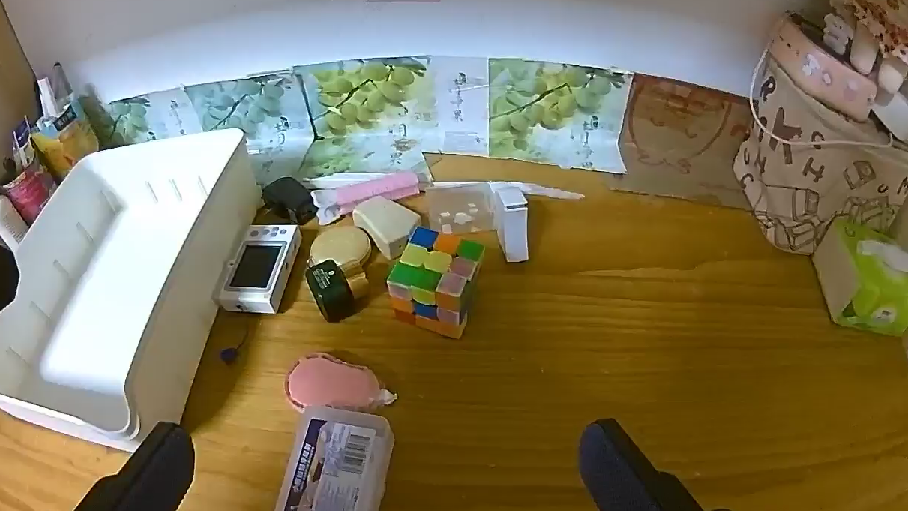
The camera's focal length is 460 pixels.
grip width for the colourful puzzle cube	60 mm
